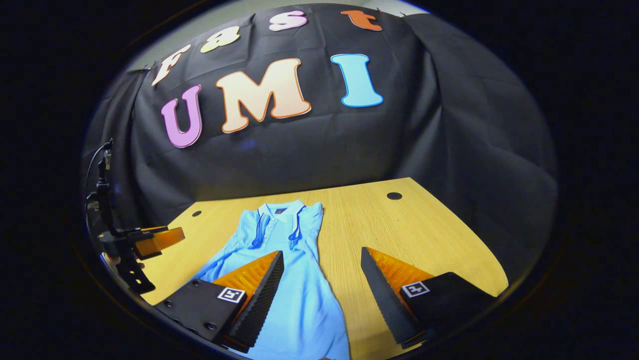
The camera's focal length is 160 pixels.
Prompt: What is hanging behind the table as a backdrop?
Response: A black cloth

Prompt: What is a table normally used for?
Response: It gives a flat surface for putting things on or working at.

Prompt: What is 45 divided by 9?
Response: 5

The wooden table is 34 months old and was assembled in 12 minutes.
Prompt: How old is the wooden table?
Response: 34 months

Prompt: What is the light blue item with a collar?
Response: A shirt

Prompt: Find the depth of the surface at (435, 98).
Response: Depth: 514 millimetres.

